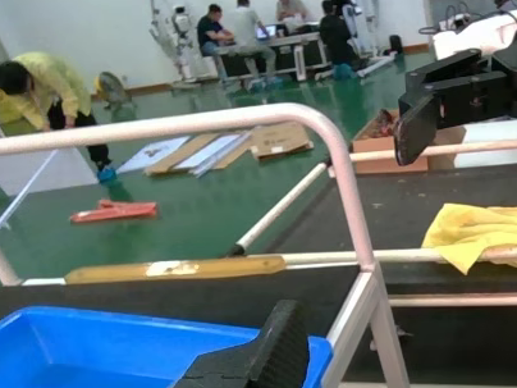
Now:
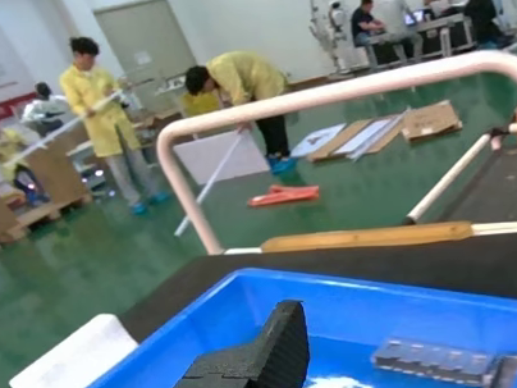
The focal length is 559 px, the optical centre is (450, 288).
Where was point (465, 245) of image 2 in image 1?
[275, 278]
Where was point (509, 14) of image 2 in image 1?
[364, 38]
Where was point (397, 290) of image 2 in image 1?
[189, 327]
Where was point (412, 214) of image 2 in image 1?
[242, 242]
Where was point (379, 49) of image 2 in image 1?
[228, 60]
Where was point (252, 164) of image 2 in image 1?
[76, 175]
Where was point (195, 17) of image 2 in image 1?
[4, 4]
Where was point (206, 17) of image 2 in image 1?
[20, 6]
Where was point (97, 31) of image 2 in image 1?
out of view
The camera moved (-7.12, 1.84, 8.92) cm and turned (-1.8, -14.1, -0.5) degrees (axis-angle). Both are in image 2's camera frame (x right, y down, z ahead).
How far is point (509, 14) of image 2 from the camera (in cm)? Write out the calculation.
Match in image 1: (364, 38)
Lens distortion: small
With the camera's turn undone = (364, 38) rotated by (1.8, 14.1, 0.5) degrees = (504, 18)
Parallax in x = 504 − 509 = -5 px, too small to triangulate
Depth ≈ 671.2 cm
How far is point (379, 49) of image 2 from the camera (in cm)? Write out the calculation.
Match in image 1: (228, 60)
Lens distortion: small
With the camera's turn undone = (228, 60) rotated by (1.8, 14.1, 0.5) degrees = (376, 53)
Parallax in y = 53 − 49 = 4 px, too small to triangulate
Depth ≈ 689.0 cm
